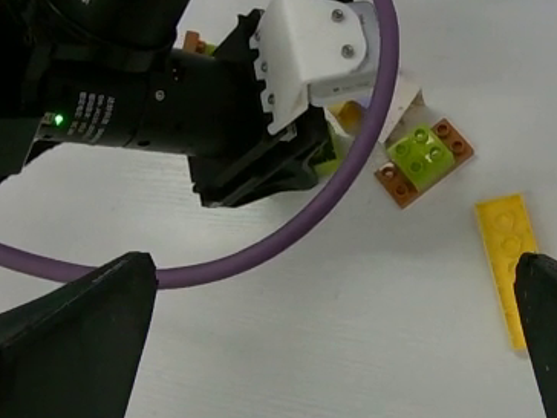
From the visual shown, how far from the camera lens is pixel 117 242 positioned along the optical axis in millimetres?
478

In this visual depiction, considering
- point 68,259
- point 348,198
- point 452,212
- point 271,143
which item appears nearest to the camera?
point 271,143

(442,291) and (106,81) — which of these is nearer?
(106,81)

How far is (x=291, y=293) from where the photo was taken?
1.383 feet

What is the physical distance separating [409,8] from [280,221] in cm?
18.8

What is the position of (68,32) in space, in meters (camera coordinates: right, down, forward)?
(-0.083, -0.070, 0.244)

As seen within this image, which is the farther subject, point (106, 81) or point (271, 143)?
point (271, 143)

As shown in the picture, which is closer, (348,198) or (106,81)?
(106,81)

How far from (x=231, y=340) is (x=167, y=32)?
0.235m

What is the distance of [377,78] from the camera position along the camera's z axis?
0.271 meters

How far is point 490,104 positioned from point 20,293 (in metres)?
0.388

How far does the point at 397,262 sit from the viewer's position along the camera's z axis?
402 millimetres

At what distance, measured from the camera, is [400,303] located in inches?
15.55

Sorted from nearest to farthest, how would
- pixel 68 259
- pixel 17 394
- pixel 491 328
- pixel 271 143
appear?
pixel 17 394 < pixel 271 143 < pixel 491 328 < pixel 68 259

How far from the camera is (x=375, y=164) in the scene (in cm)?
42.4

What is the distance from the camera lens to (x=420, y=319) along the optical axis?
1.274 feet

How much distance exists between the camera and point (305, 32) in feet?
0.897

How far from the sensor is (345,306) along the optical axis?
407mm

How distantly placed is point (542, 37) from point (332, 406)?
29.1 cm

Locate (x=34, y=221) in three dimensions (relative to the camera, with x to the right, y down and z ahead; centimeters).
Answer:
(-19.8, 1.0, 50.9)

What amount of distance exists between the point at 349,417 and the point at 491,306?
11.5cm

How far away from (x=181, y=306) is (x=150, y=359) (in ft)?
0.138

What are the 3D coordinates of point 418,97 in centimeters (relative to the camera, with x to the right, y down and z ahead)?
(9.7, -7.7, 40.8)
